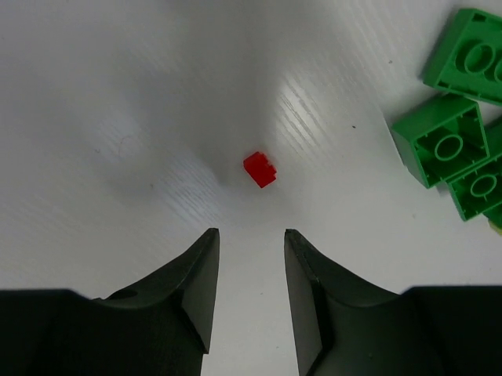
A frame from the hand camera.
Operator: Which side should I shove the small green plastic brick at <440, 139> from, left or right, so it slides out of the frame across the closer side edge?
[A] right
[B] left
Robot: [B] left
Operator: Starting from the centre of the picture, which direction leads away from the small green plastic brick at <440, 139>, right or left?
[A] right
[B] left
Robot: [B] left
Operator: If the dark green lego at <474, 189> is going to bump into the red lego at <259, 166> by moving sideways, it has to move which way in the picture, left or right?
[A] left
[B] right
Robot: [A] left
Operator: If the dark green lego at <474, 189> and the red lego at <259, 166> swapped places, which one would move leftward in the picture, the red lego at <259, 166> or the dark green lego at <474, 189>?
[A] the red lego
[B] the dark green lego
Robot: [B] the dark green lego
